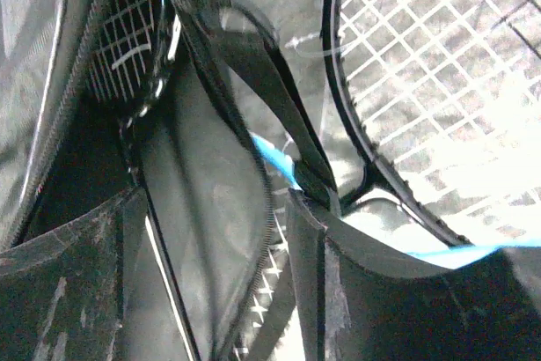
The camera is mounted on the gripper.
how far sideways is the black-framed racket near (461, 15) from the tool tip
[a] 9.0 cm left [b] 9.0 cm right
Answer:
[b] 9.0 cm right
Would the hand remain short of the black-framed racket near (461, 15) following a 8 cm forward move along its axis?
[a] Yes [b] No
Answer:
[b] No
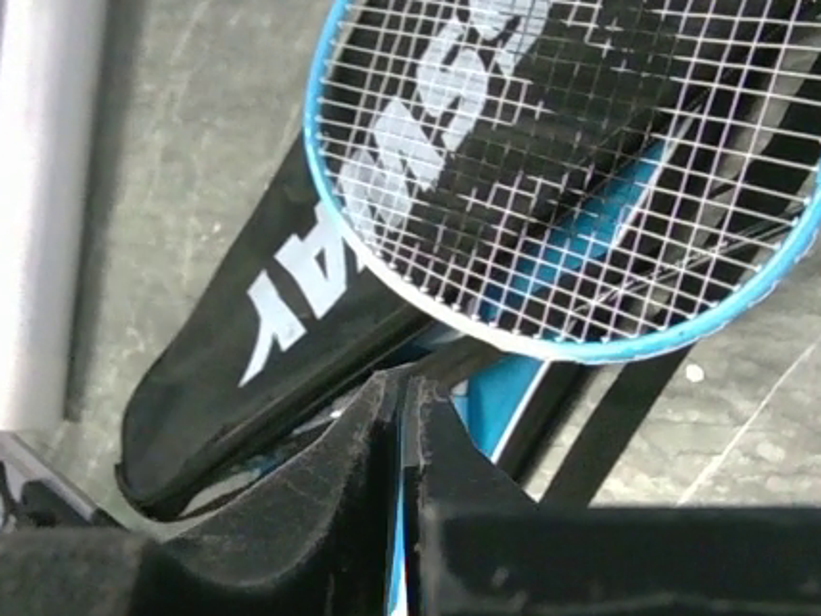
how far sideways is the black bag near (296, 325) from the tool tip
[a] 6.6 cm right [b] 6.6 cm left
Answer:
[b] 6.6 cm left
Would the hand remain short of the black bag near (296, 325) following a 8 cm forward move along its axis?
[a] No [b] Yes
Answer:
[b] Yes
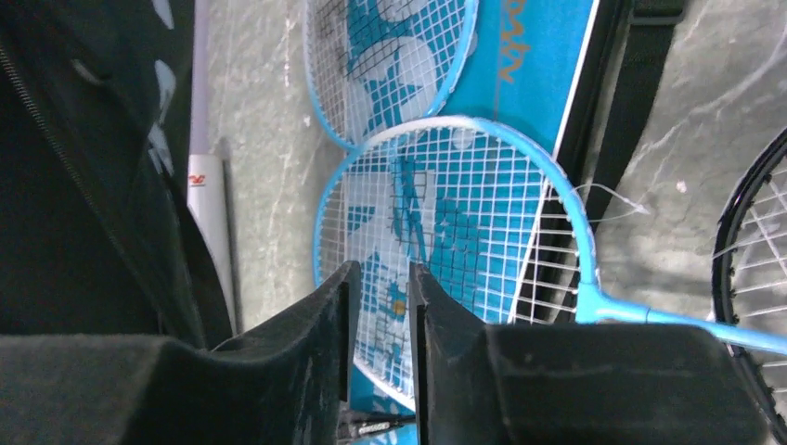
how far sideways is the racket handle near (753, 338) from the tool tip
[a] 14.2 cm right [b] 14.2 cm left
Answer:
[a] 14.2 cm right
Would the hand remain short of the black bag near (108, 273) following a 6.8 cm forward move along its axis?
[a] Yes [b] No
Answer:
[b] No
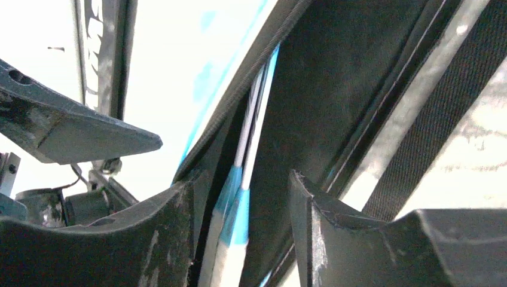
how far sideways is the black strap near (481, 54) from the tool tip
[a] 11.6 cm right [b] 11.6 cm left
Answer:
[a] 11.6 cm right
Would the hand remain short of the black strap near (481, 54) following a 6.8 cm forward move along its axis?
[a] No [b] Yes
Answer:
[a] No
